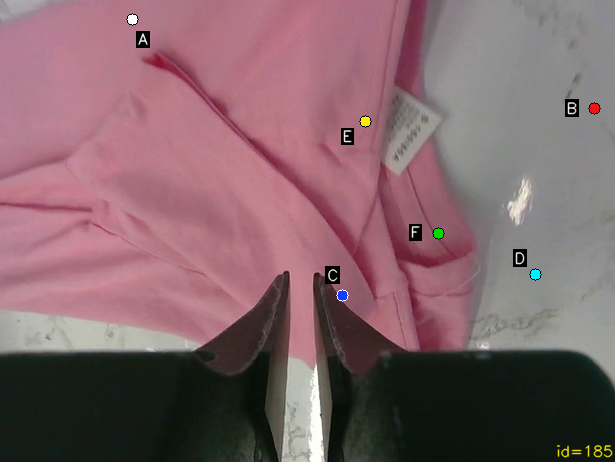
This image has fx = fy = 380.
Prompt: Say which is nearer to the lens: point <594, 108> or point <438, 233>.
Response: point <594, 108>

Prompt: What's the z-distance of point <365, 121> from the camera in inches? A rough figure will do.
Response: approximately 7 inches

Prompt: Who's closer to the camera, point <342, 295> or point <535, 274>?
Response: point <535, 274>

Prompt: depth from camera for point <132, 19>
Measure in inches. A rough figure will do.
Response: approximately 8 inches

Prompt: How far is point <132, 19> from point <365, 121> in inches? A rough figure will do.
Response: approximately 6 inches

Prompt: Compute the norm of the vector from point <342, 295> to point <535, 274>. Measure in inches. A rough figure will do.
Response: approximately 4 inches

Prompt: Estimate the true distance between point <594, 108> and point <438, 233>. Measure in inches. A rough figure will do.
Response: approximately 3 inches

